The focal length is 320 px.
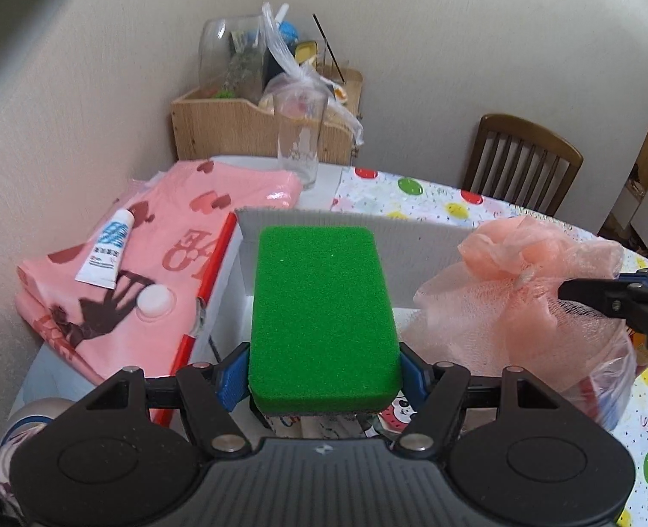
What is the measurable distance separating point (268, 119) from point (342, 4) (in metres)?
0.672

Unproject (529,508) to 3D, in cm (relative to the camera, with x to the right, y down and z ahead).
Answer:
(3.5, 4.1, 3.3)

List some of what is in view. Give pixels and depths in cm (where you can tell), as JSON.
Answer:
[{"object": "green sponge", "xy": [321, 316], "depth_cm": 14.5}, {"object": "white tube", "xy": [105, 254], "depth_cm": 32.4}, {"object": "pink folded cloth", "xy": [154, 252], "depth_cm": 35.7}, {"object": "open white box", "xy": [416, 239], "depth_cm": 27.6}, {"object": "tall glass", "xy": [298, 136]}, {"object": "wooden cabinet", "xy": [240, 119], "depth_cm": 51.3}]

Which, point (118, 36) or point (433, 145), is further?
point (433, 145)

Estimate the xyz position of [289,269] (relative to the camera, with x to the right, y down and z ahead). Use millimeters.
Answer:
(-18, 3, 163)

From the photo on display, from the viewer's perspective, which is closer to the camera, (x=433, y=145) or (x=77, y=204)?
(x=77, y=204)

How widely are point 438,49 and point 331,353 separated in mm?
1102

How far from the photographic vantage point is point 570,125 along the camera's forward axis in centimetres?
88.7

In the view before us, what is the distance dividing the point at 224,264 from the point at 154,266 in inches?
6.72

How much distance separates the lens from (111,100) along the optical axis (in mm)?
360

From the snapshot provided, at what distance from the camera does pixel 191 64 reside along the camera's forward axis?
54.2 cm

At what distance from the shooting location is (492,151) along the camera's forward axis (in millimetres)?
1037

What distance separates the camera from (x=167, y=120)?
52.6 centimetres

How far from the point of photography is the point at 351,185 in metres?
0.496

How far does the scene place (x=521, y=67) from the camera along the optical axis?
80.5cm

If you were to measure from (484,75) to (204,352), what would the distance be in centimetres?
116.7

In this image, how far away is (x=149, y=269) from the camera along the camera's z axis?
33.6 cm

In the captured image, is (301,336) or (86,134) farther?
(86,134)
